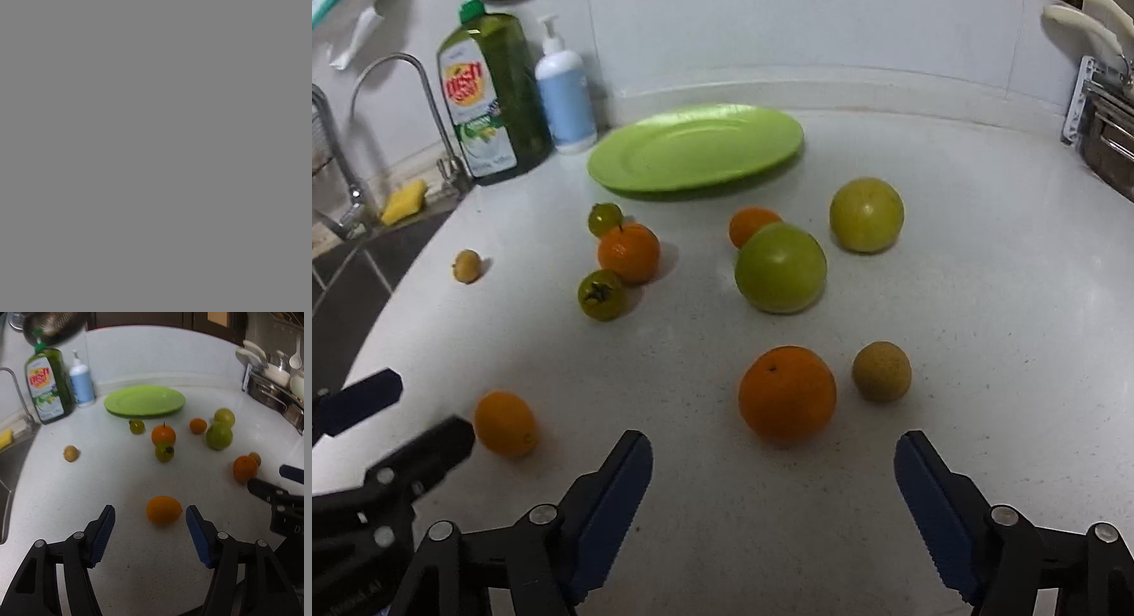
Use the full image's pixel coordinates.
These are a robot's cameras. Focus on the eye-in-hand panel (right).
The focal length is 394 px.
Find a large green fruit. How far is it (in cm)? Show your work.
Position in the image: (781, 268)
Edge pixels: (749, 237), (815, 304)
Apparent span = sqrt((815 - 749)^2 + (304 - 237)^2) = 94 px
Real span ≈ 4.9 cm
Depth = focal length * real span / apparent span = 394 * 4.9 / 94 = 20.5 cm
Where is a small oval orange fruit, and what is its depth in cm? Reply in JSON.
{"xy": [505, 422], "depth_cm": 15.1}
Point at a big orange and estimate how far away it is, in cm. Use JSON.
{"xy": [787, 396], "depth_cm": 15.3}
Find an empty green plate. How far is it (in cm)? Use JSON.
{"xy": [698, 147], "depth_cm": 38.0}
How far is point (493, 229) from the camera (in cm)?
31.3
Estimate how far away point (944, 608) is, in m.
0.119
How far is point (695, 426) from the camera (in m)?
0.181
